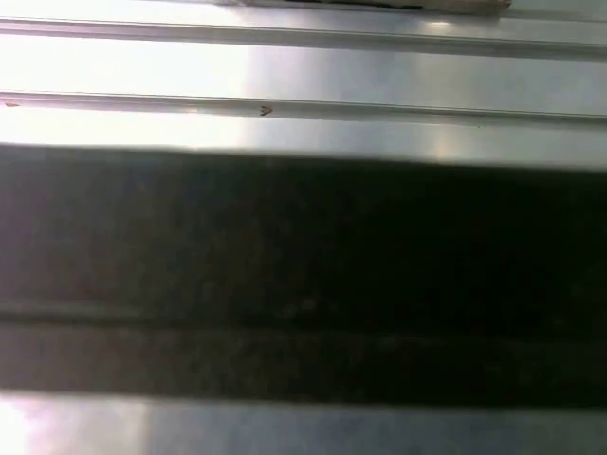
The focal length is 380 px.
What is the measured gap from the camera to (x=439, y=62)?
0.200 metres

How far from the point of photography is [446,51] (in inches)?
7.93

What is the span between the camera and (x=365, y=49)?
0.201m

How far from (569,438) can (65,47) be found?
30.7cm

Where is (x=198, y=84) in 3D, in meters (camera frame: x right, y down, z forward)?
(-0.054, -0.078, 0.198)

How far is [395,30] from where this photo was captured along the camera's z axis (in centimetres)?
20.1

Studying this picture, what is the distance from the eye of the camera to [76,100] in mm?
196

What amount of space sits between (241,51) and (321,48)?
4.3 cm

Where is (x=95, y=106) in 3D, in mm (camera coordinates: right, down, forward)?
(-108, -66, 196)

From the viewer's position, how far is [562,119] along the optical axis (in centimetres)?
19.8

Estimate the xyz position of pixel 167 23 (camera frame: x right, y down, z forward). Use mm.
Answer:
(-72, -112, 199)

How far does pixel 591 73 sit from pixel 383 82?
0.368 ft

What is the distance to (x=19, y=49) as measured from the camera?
0.643 feet

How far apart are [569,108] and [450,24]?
0.254 feet

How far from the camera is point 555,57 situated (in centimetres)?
20.1

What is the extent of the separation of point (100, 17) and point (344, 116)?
5.54 inches

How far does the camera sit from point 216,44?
7.85 inches

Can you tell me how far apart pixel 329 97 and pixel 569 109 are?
128 mm
